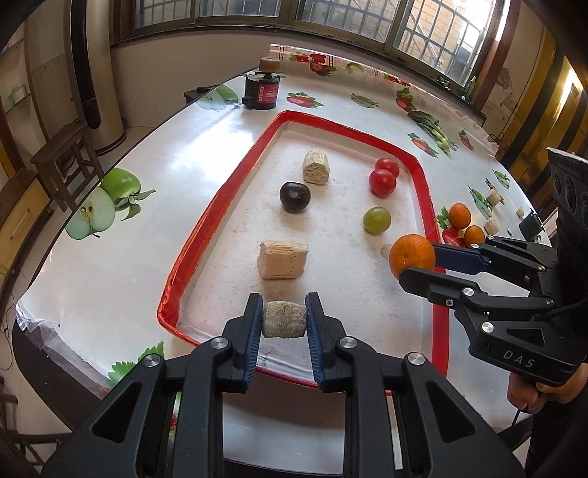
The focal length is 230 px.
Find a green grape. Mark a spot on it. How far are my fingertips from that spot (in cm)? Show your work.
Where the fingertips would meet: at (282, 300), depth ≈ 13.1 cm
Green grape: at (376, 220), depth ≈ 19.4 cm
Ahead = object depth - fingertip depth = 19.4 - 13.1 = 6.3 cm
Right of the fingertips ≈ 8.7 cm
Down from the fingertips ≈ -5.4 cm
Total distance = √(ahead² + right² + down²) = √(6.3² + 8.7² + (-5.4)²) = 12.0 cm
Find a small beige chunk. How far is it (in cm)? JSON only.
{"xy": [282, 259], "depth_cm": 14.9}
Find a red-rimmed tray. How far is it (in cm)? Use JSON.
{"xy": [180, 312], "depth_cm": 14.1}
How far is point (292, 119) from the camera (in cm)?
28.4
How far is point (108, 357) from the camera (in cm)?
10.8
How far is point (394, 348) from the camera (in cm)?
14.9
